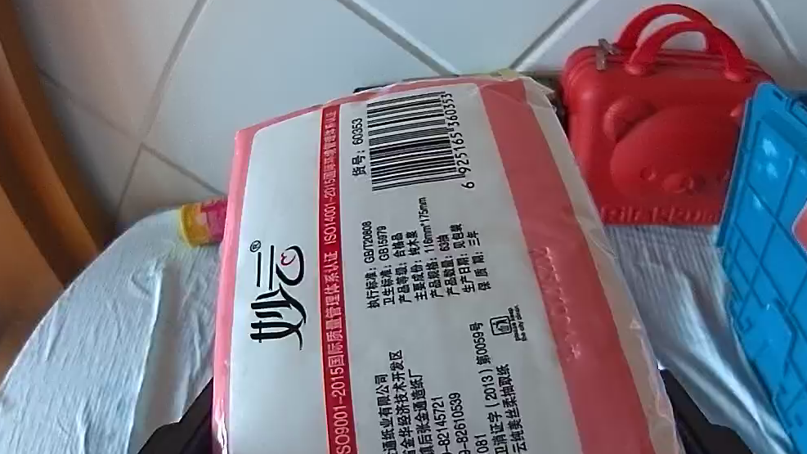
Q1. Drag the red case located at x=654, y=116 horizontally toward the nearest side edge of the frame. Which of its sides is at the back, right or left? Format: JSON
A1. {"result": "left"}

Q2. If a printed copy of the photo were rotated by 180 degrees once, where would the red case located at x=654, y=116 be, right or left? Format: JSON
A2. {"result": "left"}

